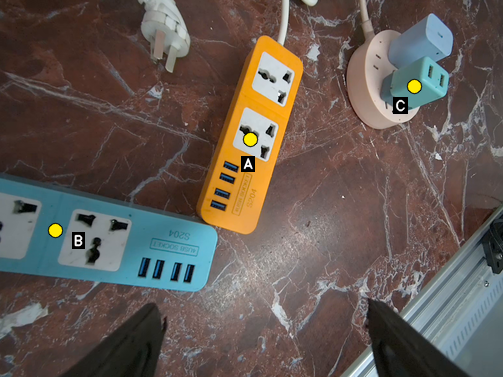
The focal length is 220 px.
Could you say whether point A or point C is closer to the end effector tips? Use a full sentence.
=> Of point A and point C, the manipulator's fingertips sit nearer to point A.
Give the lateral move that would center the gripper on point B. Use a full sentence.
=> The side-to-side move that centers the gripper on point B is 13.0cm left.
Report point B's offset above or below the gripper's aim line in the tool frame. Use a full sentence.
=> In the tool frame, the up-or-down offset from the tool line to point B is 0.7cm up.
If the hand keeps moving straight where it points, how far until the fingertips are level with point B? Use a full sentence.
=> Along the tool axis, point B sits beyond the tool tip by 4.8cm.
